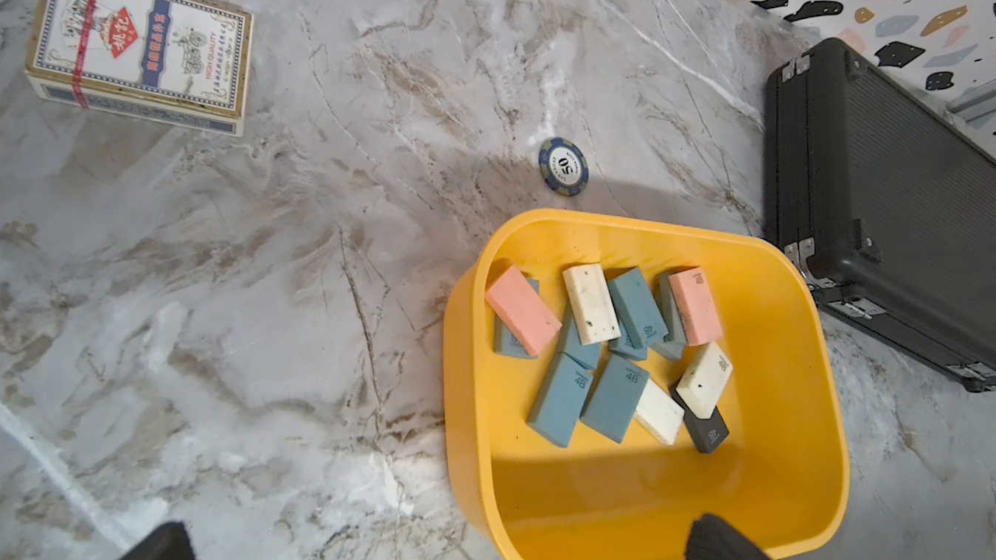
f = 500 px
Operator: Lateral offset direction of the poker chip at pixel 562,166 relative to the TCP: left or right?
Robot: The answer is right.
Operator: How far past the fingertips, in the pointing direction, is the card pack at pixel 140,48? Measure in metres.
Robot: The card pack at pixel 140,48: 0.188 metres.
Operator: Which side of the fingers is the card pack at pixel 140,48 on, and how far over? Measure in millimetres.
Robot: Around 141 millimetres left.
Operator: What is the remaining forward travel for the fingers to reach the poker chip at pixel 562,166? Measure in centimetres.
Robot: About 26.9 centimetres.
